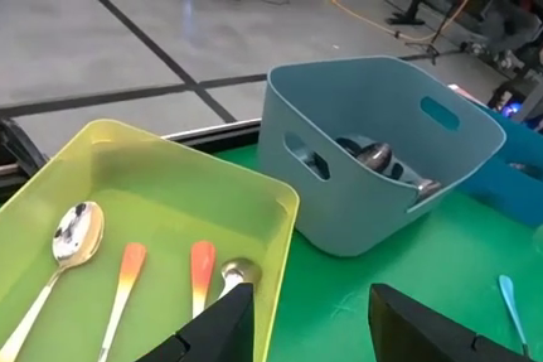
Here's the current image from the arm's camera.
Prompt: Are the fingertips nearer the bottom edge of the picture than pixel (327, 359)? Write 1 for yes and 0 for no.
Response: 0

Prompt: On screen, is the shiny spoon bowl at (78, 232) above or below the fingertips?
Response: above

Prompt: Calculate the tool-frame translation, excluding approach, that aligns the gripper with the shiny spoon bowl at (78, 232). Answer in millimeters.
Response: left by 162 mm, down by 53 mm

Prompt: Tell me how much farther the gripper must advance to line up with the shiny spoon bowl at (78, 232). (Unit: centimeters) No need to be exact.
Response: approximately 20 cm

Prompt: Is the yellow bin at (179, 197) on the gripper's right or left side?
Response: left

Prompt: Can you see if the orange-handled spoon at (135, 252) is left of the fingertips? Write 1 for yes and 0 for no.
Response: 1

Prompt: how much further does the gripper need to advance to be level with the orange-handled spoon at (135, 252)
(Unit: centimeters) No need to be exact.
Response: approximately 21 cm

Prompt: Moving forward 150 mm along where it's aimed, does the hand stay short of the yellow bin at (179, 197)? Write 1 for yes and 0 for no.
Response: 1

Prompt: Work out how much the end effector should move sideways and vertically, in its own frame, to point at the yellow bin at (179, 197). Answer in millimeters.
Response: left by 99 mm, down by 44 mm

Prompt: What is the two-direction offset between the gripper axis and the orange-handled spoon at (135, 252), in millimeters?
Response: left by 125 mm, down by 75 mm

